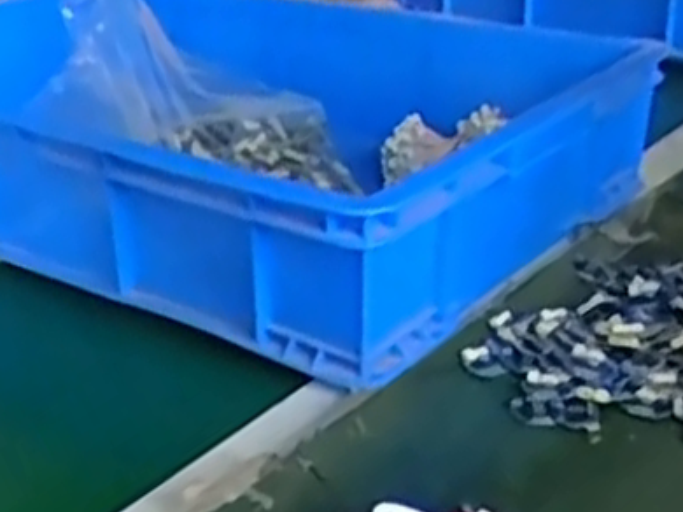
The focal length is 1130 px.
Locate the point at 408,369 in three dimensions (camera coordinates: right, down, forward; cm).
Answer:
(4.0, 6.7, 67.4)

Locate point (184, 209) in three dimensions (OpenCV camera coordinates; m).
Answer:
(-0.096, -0.028, 0.687)

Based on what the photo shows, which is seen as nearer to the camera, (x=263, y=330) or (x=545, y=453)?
(x=545, y=453)

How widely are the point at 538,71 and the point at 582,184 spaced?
0.152 metres

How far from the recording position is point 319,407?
628 millimetres

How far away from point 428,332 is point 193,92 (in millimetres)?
347

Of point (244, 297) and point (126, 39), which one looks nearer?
point (244, 297)

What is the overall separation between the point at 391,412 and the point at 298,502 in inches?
3.73

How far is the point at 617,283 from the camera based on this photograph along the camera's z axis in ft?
2.559

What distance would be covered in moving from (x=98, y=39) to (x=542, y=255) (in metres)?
0.414

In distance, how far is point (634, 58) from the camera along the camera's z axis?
2.858ft

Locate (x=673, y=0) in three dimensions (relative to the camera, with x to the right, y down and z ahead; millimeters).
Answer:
(342, -263, 1222)

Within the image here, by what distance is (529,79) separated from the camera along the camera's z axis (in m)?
0.956

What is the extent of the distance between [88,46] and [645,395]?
55.6 centimetres

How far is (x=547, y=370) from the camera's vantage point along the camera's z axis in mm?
674

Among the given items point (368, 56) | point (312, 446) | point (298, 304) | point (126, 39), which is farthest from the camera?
point (368, 56)

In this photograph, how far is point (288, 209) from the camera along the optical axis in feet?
2.055

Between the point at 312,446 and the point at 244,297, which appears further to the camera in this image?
the point at 244,297

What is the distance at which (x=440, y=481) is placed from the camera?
593 millimetres

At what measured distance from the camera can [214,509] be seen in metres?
0.541

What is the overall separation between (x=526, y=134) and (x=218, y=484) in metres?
0.309

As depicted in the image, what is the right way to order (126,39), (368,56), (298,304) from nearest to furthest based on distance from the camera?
(298,304) → (126,39) → (368,56)

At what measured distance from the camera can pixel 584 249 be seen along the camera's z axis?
81.5 centimetres
